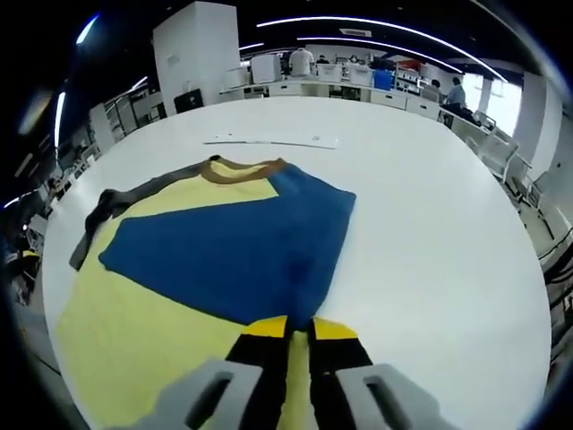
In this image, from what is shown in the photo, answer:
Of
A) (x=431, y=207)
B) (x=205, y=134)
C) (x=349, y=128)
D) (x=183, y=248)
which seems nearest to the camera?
(x=183, y=248)

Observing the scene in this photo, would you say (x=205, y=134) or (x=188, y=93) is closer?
(x=205, y=134)

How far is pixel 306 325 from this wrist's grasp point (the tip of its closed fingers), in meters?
0.021

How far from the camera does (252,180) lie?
0.219m

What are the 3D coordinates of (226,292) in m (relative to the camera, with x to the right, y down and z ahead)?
(-0.050, 0.046, 0.125)

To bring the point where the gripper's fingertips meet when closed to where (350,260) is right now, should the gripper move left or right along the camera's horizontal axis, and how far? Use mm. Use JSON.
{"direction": "right", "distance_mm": 34}

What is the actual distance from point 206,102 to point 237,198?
2728 millimetres

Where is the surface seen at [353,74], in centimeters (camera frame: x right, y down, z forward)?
(63.2, -168.7, 147.3)

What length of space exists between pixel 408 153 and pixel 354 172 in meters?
0.155

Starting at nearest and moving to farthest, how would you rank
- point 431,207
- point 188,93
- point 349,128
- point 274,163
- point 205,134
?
1. point 431,207
2. point 274,163
3. point 349,128
4. point 205,134
5. point 188,93

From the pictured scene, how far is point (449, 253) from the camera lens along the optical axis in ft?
0.473

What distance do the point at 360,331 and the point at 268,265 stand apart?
81mm

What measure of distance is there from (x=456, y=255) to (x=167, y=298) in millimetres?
274

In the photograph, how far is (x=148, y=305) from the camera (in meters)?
0.117

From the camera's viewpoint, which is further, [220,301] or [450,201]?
[450,201]

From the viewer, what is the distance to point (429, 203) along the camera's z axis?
193 mm

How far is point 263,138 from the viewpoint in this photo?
334mm

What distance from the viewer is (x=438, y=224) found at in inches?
6.72

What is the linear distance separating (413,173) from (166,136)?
725 mm

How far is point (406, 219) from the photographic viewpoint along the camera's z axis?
178 mm

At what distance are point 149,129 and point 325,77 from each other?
1814 millimetres

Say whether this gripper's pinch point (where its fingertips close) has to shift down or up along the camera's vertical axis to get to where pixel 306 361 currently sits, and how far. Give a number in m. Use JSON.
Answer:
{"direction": "down", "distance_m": 0.025}

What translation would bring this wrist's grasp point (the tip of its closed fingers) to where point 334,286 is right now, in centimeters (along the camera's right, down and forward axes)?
(1.8, -1.2, 0.8)

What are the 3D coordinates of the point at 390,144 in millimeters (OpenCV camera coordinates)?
(186, -165, 308)

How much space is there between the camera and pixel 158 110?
7.199ft

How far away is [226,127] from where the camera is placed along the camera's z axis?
42.0 cm

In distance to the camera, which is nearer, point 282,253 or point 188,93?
point 282,253
